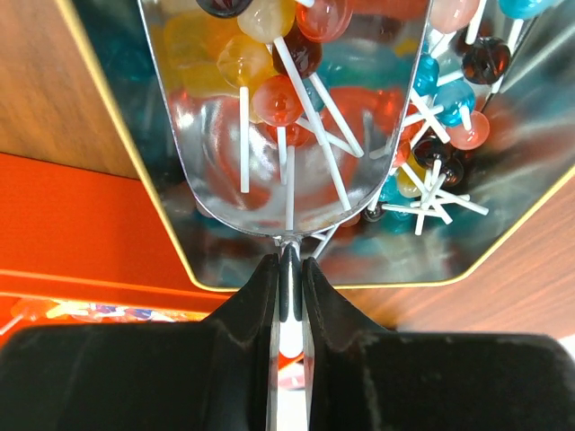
The estimated depth of the metal scoop seen at (225, 184) from the camera is 10.7 centimetres.
The distance from the spot at (290, 288) to the spot at (546, 162) is 8.9 centimetres.
From the lens, the spot at (546, 162) is about 10.6 centimetres away.
The estimated depth of the spot at (290, 288) from the camera is 11.9 centimetres.
The z-distance from the camera to the spot at (403, 100) is 10.2 centimetres.
The camera's distance to the spot at (284, 293) comes out to 11.9 centimetres.
The camera sees the spot at (298, 319) at a depth of 12.1 centimetres.
Along the camera's viewing axis, the spot at (166, 216) is 11.0 centimetres out.
